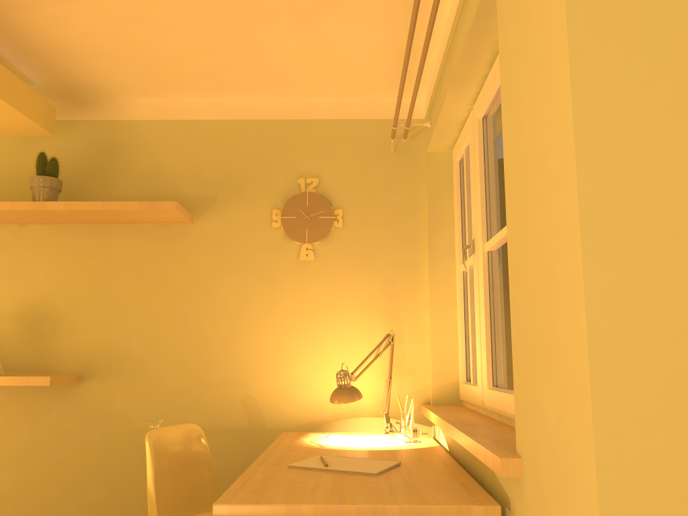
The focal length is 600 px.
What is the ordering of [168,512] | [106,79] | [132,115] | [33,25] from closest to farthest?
[168,512] → [33,25] → [106,79] → [132,115]

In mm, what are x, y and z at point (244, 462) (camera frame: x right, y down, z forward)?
(-475, 980, 2854)

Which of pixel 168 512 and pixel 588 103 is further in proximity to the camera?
pixel 168 512

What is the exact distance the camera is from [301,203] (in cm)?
304

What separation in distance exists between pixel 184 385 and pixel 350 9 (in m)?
1.88

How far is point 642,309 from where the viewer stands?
0.96m

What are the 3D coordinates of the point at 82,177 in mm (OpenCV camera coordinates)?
(-1360, -418, 3105)

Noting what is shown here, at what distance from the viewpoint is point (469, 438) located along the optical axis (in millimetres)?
1666

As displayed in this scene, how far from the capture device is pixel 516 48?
1.37 meters

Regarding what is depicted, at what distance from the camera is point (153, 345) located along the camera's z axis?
295 centimetres

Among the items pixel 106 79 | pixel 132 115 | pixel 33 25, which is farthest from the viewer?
pixel 132 115

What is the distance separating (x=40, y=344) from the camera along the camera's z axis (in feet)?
9.73

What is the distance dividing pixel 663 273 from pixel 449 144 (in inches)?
80.6

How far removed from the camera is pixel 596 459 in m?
0.93

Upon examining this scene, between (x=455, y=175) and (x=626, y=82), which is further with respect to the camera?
(x=455, y=175)

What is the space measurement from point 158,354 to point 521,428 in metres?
2.08

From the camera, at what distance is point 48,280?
9.90 ft

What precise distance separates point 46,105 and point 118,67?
1.46 ft

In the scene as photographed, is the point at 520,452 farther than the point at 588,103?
Yes

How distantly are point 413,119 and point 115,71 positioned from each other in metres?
1.49

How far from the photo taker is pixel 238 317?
2.97 meters

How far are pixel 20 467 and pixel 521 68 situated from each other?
2.87m

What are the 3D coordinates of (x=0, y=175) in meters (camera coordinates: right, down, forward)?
(-1.80, -0.43, 3.11)
